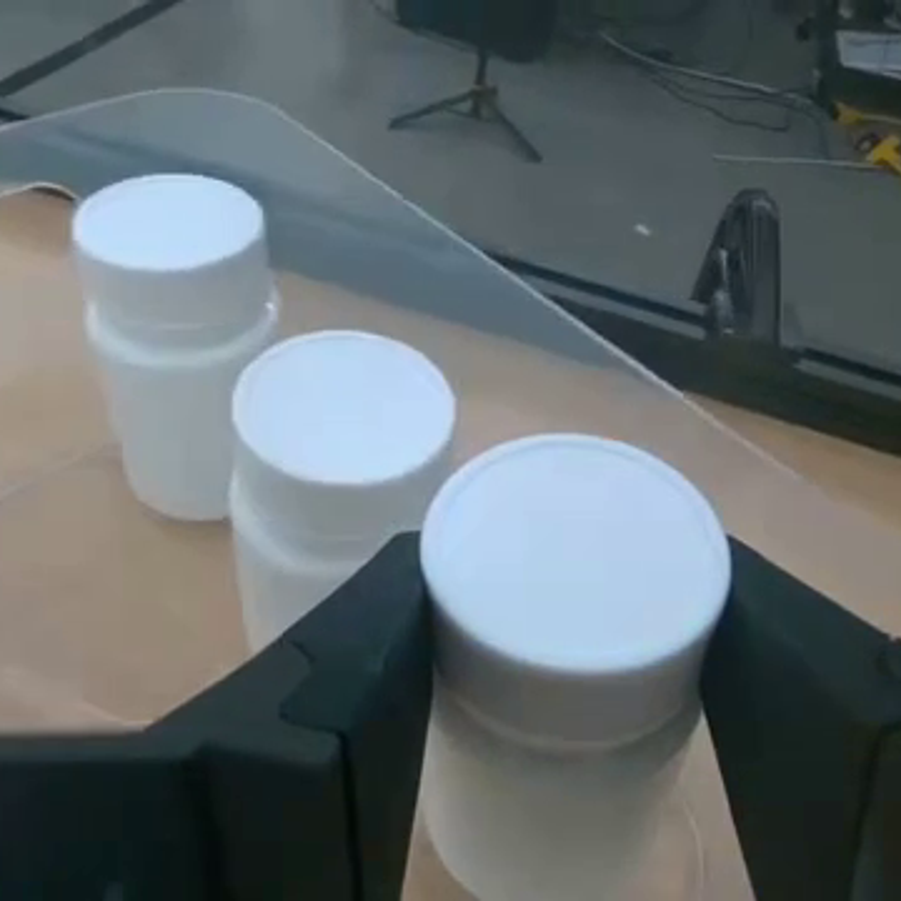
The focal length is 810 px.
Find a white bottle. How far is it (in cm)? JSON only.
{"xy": [168, 229], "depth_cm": 15.4}
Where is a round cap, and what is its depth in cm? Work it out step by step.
Pixel: (574, 541)
Edge pixels: (575, 436), (575, 744)
Apparent span = 744 - 436 = 308 px
Physical span ≈ 3.6 cm
Depth = focal length × physical span / apparent span = 810 × 3.6 / 308 = 9.5 cm
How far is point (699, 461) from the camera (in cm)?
24.2
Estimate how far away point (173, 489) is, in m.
0.19
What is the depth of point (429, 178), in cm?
202.0
